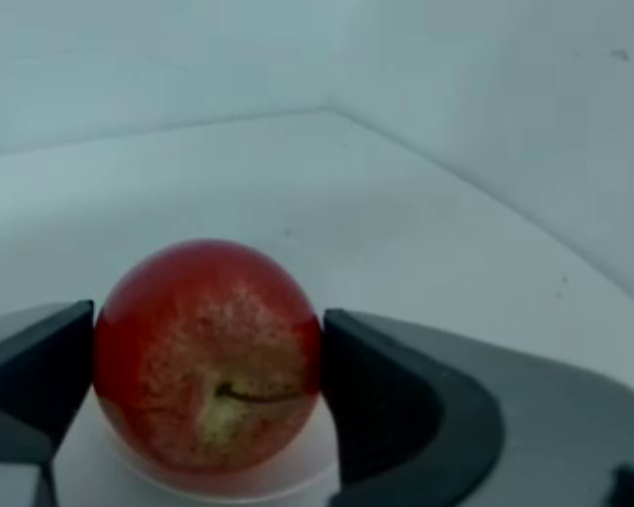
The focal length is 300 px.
Measured from the camera, the apple seen at (x=207, y=350) is 7.1 centimeters away.
Depth comparison of the spot at pixel (x=76, y=52) and the spot at pixel (x=181, y=410): the farther is the spot at pixel (x=76, y=52).
The spot at pixel (x=291, y=231) is at a depth of 26.6 centimeters.
The spot at pixel (x=475, y=187) sits 35.0 centimeters from the camera.
